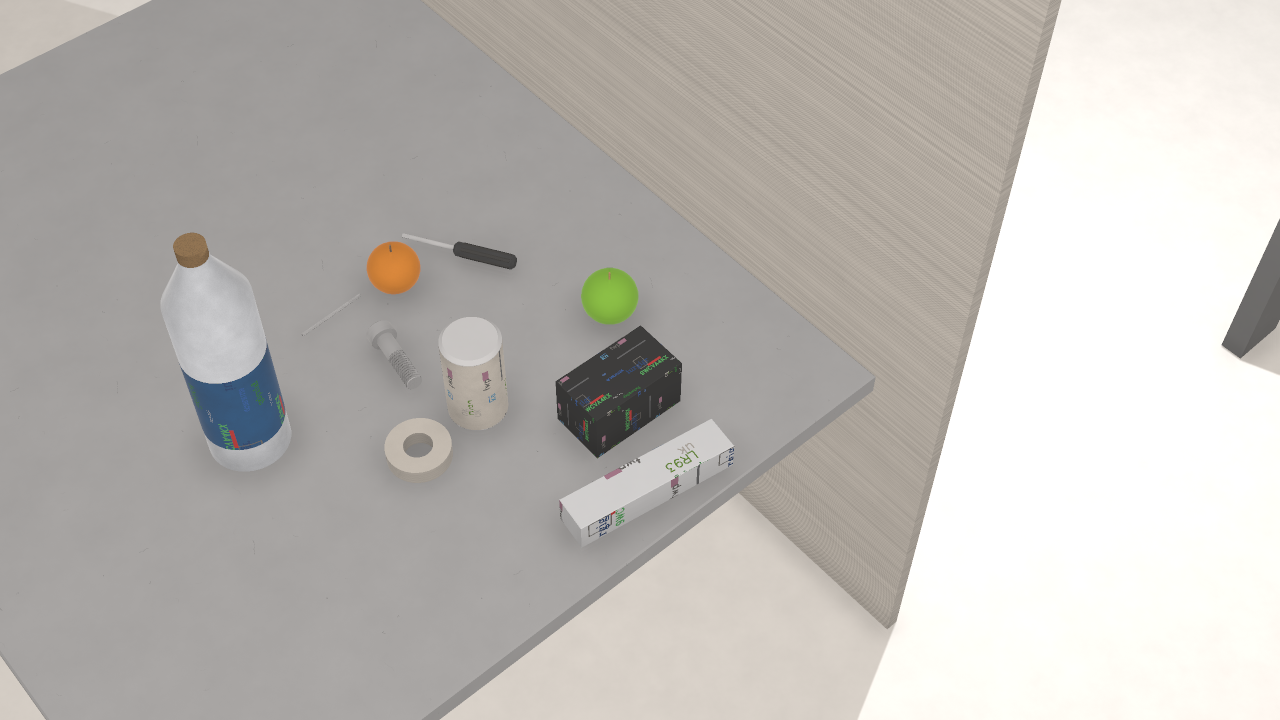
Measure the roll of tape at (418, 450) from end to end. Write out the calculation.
Real span ≈ 7.0 cm
Opposite edges: (386, 458), (451, 442)
Apparent span = √((451 − 386)² + (458 − 442)²) = 67 px
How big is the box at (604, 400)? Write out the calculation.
Real span ≈ 13.7 cm
Opposite edges: (566, 427), (671, 354)
Apparent span = √((671 − 566)² + (427 − 354)²) = 128 px
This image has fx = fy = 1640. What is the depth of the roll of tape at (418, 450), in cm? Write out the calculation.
Depth = focal length × real span / apparent span = 1640 × 7.0 / 67 = 171.3 cm
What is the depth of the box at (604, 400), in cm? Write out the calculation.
Depth = focal length × real span / apparent span = 1640 × 13.7 / 128 = 175.5 cm
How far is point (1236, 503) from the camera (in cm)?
260.6
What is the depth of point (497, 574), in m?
1.666
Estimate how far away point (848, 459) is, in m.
2.276
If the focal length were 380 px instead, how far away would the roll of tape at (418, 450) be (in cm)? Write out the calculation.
Depth = focal length × real span / apparent span = 380 × 7.0 / 67 = 39.7 cm
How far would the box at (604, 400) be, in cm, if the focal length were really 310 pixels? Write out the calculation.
Depth = focal length × real span / apparent span = 310 × 13.7 / 128 = 33.2 cm
